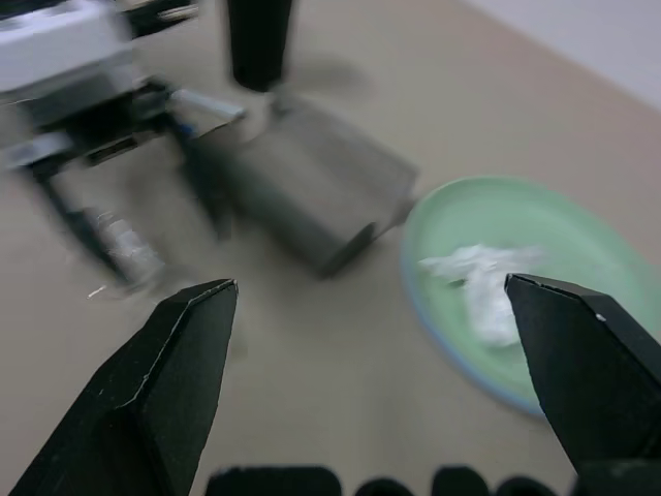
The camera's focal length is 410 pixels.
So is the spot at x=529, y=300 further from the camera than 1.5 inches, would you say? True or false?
true
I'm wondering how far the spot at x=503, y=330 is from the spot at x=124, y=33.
9.9 inches
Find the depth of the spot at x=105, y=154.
8.2 inches
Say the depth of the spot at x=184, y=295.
3.3 inches
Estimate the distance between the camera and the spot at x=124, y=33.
5.6 inches
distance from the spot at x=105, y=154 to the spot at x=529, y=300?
8.2 inches
